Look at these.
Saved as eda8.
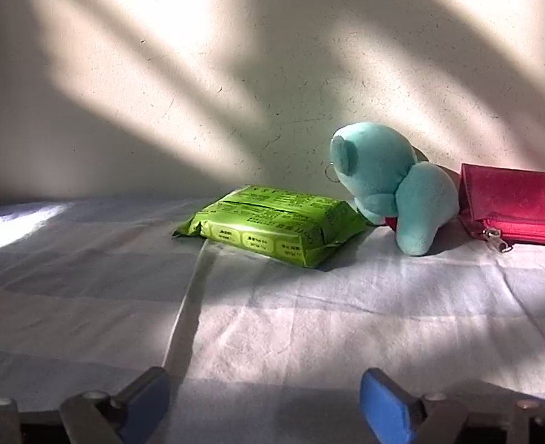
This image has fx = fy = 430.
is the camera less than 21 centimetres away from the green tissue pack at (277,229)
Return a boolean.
false

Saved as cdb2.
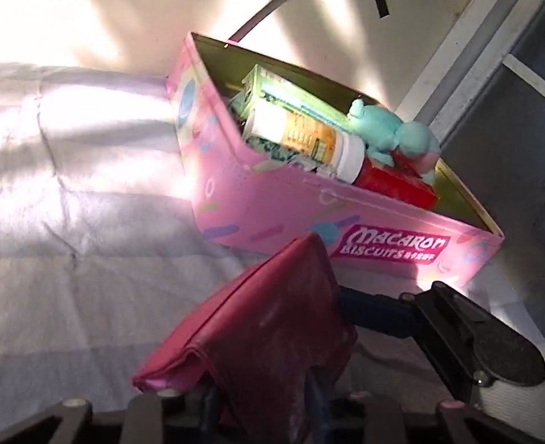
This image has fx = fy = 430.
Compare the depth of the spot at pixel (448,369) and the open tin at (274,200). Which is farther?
the open tin at (274,200)

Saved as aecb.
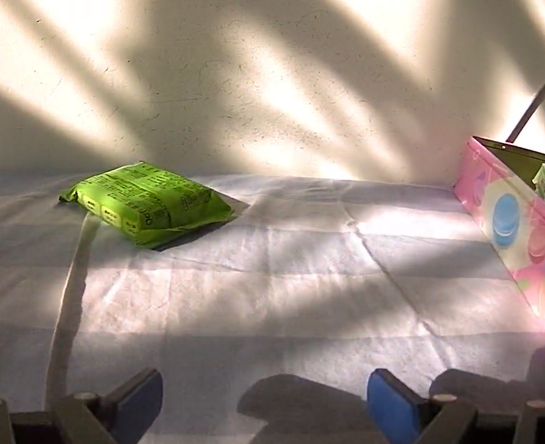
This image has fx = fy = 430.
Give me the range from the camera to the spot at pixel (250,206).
approx. 36.3 centimetres

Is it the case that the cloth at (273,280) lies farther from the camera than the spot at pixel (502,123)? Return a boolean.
false

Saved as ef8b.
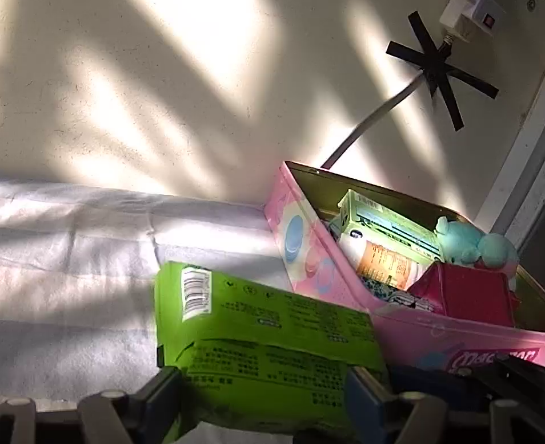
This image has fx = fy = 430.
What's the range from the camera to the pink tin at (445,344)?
approx. 29.0 centimetres

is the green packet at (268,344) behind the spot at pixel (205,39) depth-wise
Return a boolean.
false

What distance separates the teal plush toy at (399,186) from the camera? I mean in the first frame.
approx. 30.8 centimetres

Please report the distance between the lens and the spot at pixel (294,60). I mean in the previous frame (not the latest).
approx. 39.3 centimetres

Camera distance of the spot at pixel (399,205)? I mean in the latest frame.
approx. 58.7 centimetres

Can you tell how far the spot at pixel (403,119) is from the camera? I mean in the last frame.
approx. 57.3 centimetres

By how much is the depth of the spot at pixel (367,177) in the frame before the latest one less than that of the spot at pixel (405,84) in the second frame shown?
24.4 centimetres

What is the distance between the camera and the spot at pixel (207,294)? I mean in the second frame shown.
approx. 24.8 centimetres

